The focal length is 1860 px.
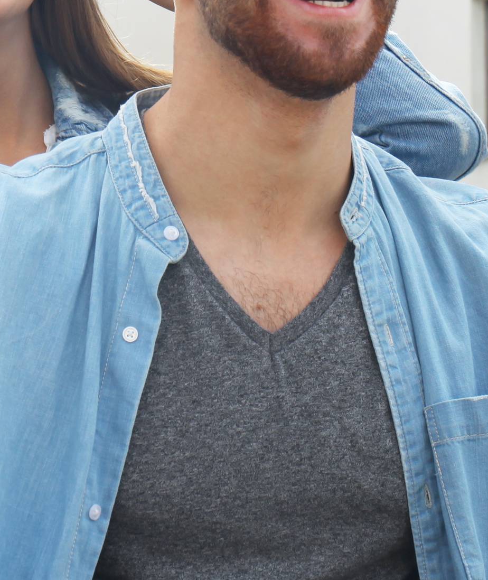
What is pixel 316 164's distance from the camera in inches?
104

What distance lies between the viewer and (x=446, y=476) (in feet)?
8.17

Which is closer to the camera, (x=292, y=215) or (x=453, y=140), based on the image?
(x=292, y=215)

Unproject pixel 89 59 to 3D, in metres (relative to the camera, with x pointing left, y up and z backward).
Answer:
(0.32, 0.48, -3.84)

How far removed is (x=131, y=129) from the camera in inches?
106

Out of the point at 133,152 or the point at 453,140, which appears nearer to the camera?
the point at 133,152

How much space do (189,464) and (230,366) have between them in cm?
14

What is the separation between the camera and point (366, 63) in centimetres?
251

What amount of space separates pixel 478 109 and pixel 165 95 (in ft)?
50.2

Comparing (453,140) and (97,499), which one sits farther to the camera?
(453,140)

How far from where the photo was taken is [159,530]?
7.81 feet

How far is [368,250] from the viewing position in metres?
2.62

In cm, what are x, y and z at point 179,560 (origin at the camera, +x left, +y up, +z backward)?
(8, -34, -239)

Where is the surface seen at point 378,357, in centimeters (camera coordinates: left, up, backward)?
(-18, -9, -251)

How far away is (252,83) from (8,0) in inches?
46.2

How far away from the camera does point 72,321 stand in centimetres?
249

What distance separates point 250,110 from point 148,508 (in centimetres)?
59

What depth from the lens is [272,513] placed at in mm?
2395

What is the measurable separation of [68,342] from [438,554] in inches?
22.1

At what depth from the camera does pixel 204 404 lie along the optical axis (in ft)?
7.97

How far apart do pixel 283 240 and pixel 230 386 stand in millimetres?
279
